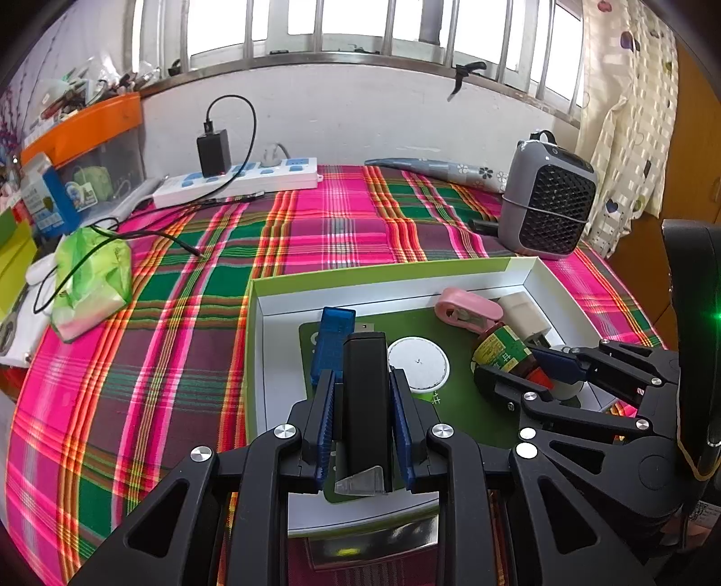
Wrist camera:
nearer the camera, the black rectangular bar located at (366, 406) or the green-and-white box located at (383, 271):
the black rectangular bar
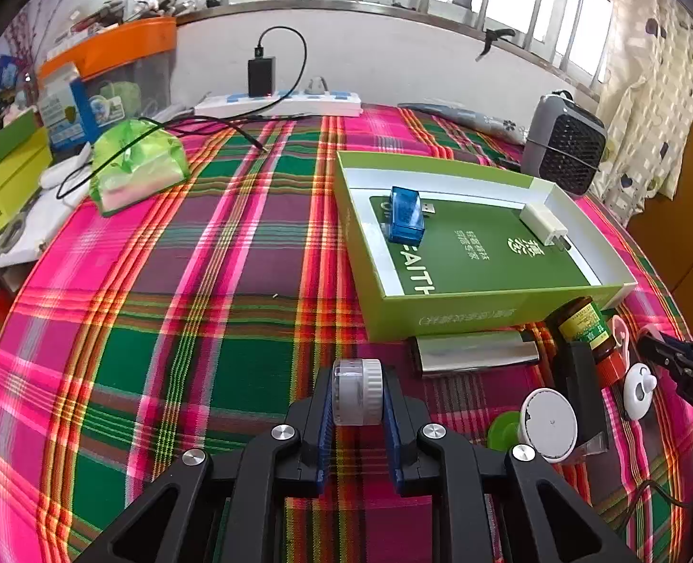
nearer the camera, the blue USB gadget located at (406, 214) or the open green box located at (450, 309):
the open green box
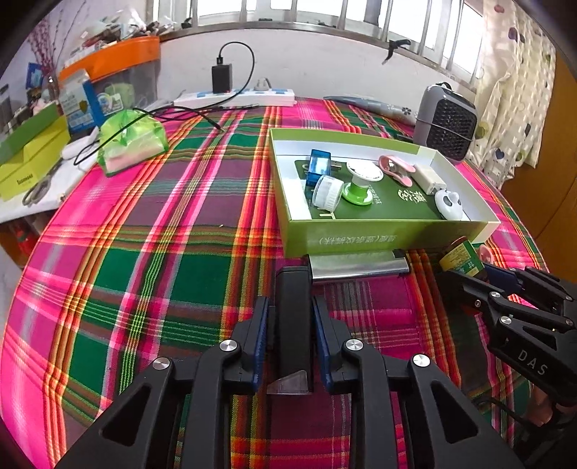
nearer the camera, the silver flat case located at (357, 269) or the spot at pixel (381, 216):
the silver flat case located at (357, 269)
